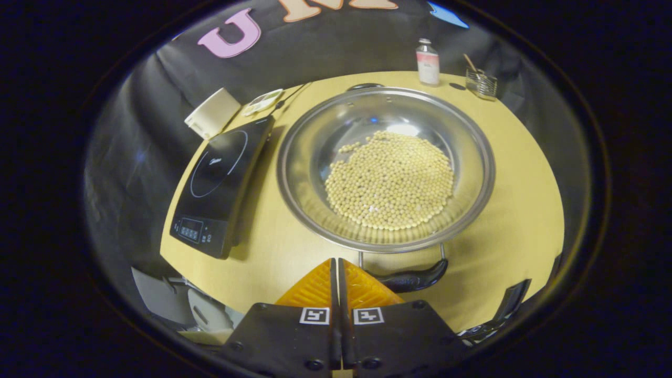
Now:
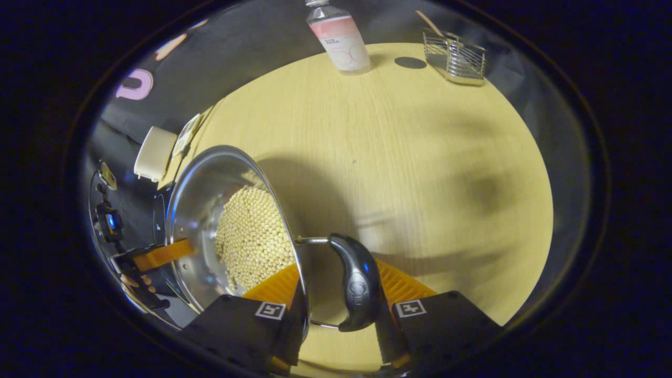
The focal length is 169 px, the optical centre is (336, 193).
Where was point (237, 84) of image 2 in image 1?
[329, 75]
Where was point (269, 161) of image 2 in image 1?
hidden
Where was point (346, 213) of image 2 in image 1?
hidden
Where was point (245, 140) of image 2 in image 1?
hidden
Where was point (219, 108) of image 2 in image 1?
[311, 87]
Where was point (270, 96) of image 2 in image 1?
hidden
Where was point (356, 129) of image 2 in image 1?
hidden
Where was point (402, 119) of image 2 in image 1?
[464, 108]
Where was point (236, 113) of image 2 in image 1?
[342, 90]
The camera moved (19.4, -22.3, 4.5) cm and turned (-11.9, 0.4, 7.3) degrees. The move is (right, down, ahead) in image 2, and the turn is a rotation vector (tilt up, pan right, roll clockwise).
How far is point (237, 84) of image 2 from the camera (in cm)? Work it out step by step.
Match in image 1: (329, 75)
Lens distortion: too large to triangulate
Depth: about 33.4 cm
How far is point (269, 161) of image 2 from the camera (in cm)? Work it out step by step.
Match in image 1: hidden, so can't triangulate
Depth: about 21.8 cm
